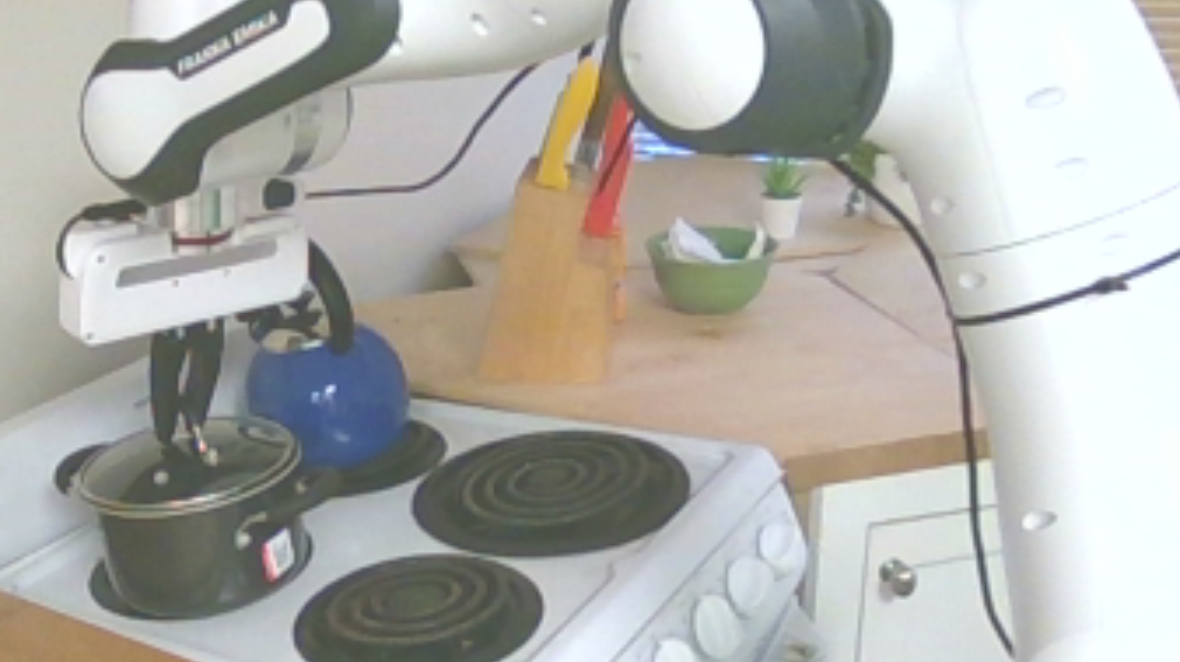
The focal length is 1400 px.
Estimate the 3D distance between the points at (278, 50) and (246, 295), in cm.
32.5
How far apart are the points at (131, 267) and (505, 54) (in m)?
0.359
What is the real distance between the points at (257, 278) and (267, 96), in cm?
30.1
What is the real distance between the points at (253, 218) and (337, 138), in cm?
12.6
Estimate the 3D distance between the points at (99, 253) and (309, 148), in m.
0.171
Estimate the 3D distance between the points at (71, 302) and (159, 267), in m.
0.070
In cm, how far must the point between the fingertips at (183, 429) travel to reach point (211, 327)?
8.7
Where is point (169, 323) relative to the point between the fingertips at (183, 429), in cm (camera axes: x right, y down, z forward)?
0.0, -7.6, -6.8
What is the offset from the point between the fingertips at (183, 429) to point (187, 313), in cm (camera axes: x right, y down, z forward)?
1.2, -8.4, -6.2
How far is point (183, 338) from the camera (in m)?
1.044
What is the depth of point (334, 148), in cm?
92.0
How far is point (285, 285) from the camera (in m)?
1.079
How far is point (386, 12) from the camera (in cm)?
71.8
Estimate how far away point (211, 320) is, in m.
1.055
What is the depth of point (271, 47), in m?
0.755
